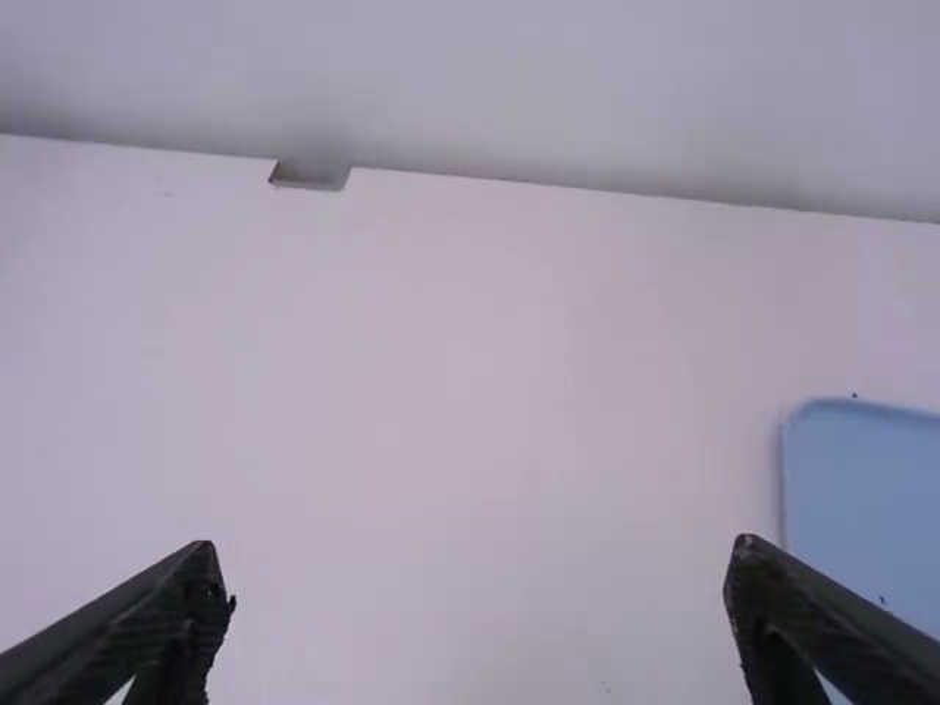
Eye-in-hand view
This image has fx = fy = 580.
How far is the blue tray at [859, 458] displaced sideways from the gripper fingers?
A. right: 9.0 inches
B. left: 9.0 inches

A

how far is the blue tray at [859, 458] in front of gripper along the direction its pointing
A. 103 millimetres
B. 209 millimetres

B

